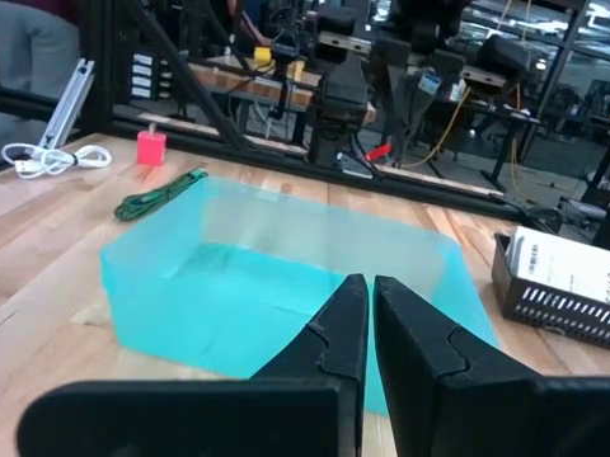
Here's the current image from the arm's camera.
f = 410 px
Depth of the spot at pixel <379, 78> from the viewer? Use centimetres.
35.7
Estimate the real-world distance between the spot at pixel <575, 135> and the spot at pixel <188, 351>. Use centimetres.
516.5
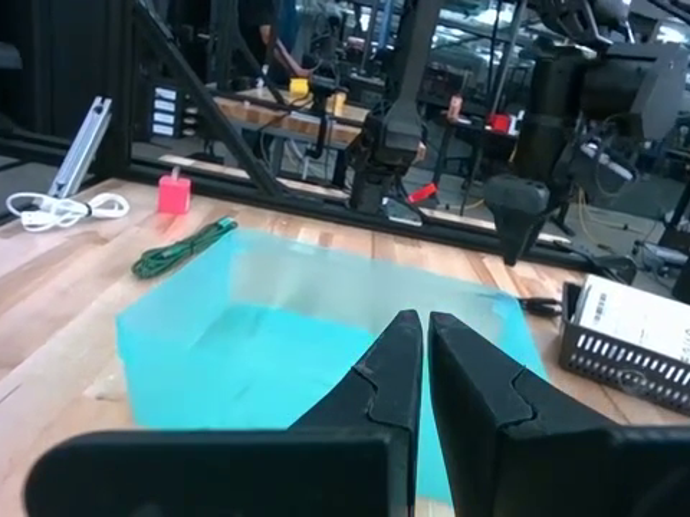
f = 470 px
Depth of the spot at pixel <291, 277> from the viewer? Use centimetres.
42.8
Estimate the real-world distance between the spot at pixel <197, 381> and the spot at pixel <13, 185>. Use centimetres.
48.9
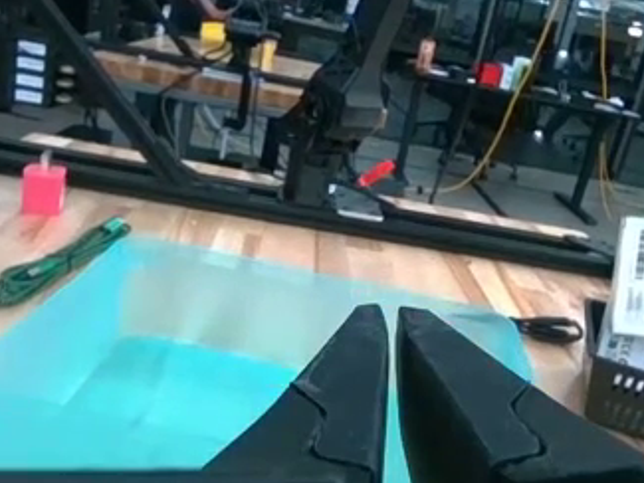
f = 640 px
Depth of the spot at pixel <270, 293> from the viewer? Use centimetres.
42.2
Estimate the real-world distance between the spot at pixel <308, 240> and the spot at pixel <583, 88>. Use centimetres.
430.8
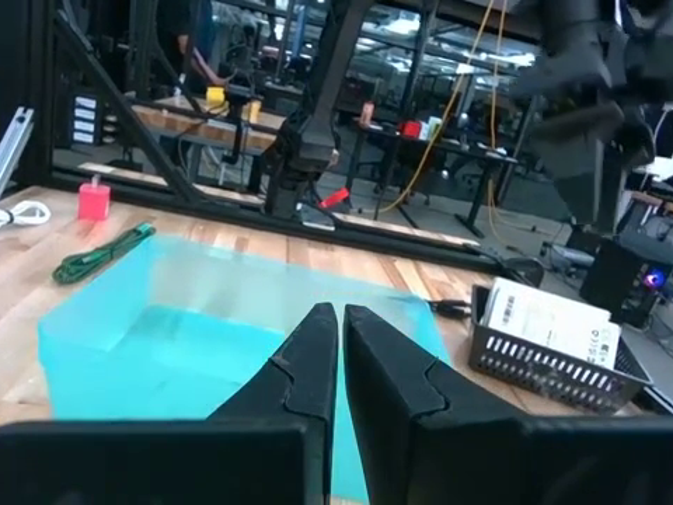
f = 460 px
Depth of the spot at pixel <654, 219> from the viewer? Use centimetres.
368.7
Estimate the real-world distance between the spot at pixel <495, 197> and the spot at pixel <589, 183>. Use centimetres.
470.3
